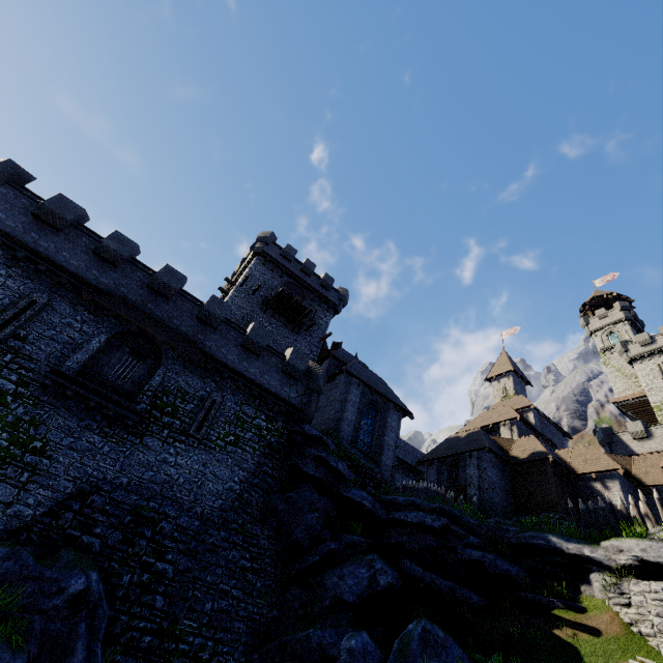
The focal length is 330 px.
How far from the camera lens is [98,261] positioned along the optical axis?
17391 millimetres

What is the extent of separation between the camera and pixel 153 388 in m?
16.4

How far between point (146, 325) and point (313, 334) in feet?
57.2

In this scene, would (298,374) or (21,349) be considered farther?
(298,374)

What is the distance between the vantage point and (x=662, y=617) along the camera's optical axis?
489 inches

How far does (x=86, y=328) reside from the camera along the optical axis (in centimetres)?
1602

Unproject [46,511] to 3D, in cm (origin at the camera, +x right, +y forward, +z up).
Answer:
(-1076, 1250, -678)

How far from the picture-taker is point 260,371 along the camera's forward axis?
20172 mm

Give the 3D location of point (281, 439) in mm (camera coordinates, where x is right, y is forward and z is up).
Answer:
(-2944, 19422, -6342)

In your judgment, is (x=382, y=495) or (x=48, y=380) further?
(x=382, y=495)

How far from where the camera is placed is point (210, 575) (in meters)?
14.2

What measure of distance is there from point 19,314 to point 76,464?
715cm

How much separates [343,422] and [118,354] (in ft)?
45.0

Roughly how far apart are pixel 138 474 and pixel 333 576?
987 centimetres

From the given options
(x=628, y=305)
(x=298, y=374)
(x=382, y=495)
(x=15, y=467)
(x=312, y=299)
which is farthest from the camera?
(x=628, y=305)

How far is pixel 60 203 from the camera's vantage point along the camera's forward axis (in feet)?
55.9

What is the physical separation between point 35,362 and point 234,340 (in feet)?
29.6

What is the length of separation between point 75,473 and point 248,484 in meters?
7.44

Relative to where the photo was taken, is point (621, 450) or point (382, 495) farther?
point (621, 450)

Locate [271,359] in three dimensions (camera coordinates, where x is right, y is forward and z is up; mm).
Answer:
(-3779, 21031, -1807)

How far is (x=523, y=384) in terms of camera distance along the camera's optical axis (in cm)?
4334

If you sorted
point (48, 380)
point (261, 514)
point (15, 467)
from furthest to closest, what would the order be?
point (261, 514) > point (48, 380) > point (15, 467)

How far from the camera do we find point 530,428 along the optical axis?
3125cm
